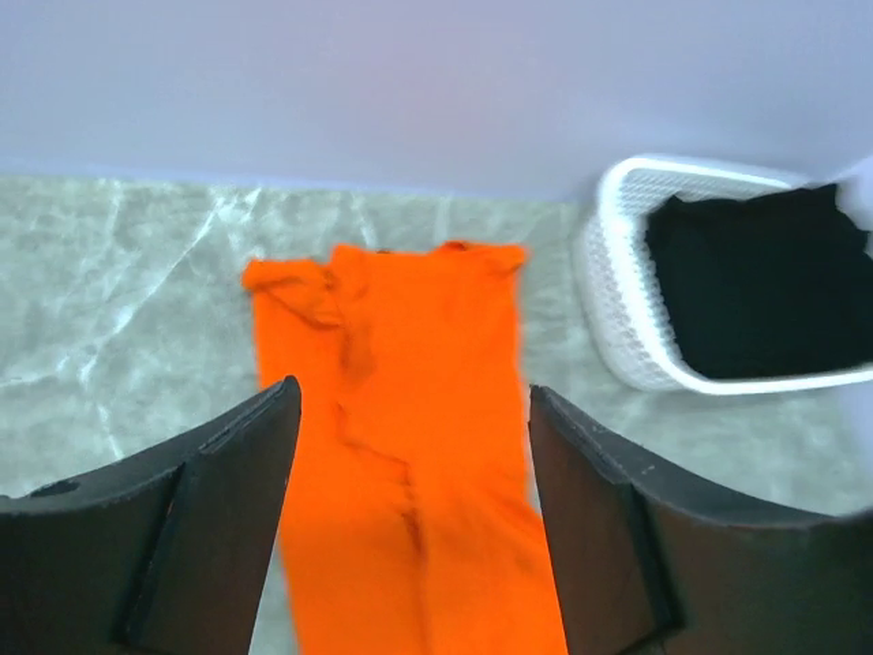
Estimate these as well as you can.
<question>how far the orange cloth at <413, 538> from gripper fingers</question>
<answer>0.281 meters</answer>
